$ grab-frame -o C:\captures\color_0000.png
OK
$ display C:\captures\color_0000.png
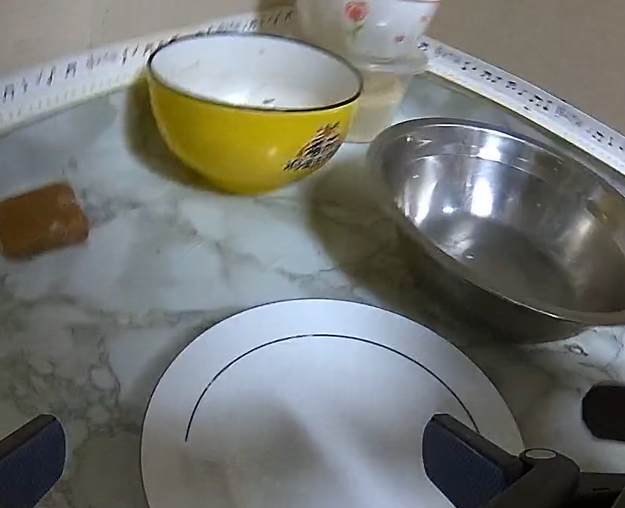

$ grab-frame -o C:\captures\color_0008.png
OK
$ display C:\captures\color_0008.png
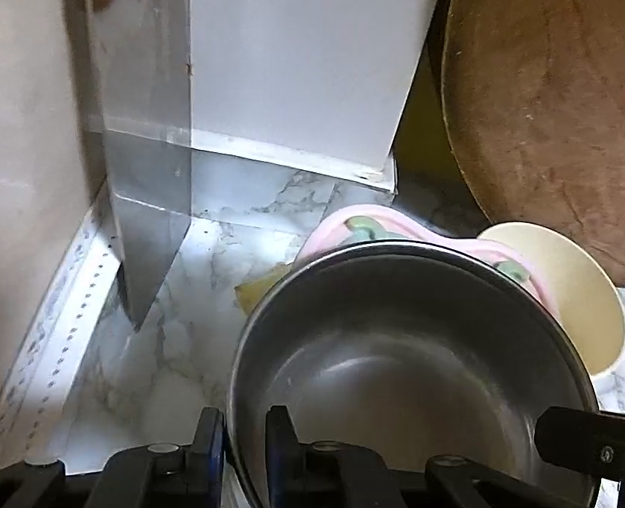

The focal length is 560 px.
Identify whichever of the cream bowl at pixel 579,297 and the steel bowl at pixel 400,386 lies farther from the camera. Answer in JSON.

{"result": "cream bowl"}

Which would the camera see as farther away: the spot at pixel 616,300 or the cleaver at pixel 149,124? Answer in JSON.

{"result": "spot at pixel 616,300"}

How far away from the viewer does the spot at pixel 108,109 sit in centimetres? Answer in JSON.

{"result_cm": 19.5}

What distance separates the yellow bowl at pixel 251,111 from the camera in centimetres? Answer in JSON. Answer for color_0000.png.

{"result_cm": 27.4}

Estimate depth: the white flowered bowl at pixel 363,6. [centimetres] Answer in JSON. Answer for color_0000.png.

{"result_cm": 34.1}

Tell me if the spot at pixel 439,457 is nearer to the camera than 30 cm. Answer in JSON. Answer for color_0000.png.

{"result": true}

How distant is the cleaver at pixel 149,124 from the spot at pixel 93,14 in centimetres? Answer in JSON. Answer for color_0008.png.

{"result_cm": 8.5}

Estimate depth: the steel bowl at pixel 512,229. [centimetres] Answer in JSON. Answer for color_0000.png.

{"result_cm": 35.9}

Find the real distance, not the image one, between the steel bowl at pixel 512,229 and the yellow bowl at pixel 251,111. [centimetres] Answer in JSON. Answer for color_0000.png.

{"result_cm": 19.3}

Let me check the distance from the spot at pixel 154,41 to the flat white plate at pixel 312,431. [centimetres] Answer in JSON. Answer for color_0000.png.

{"result_cm": 27.3}

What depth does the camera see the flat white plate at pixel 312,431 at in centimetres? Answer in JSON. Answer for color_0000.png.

{"result_cm": 21.8}

